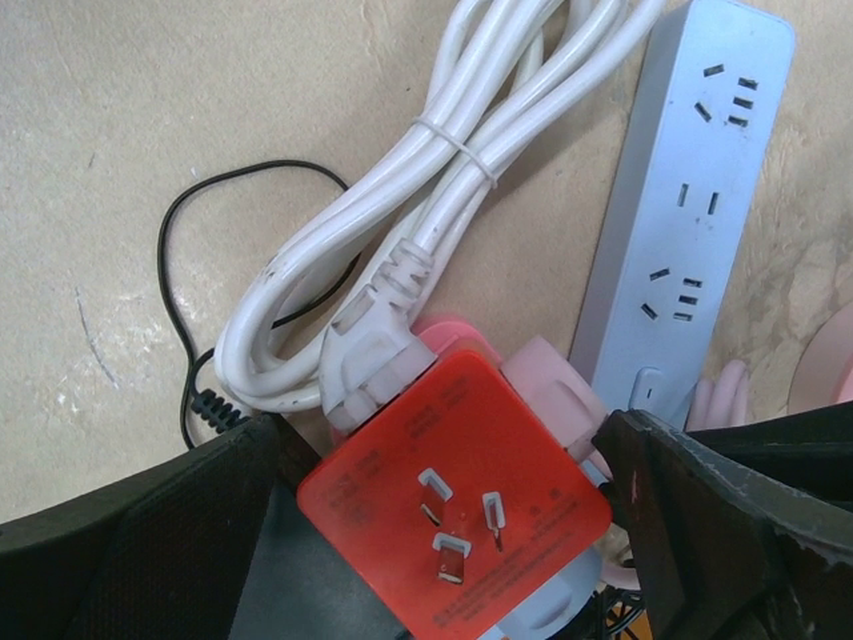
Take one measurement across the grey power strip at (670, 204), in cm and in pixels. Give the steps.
Real span ≈ 4.8 cm
Endpoints: (613, 189), (743, 225)
Apparent span = √((743 − 613)² + (225 − 189)²) = 135 px
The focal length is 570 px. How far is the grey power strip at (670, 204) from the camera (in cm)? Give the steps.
Distance from the camera = focal length × real span / apparent span = 570 × 4.8 / 135 = 20.3 cm
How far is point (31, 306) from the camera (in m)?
0.18
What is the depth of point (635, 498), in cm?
14.0
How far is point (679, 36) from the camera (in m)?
0.19
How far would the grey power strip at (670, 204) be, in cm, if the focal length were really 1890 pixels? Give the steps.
Distance from the camera = focal length × real span / apparent span = 1890 × 4.8 / 135 = 67.2 cm
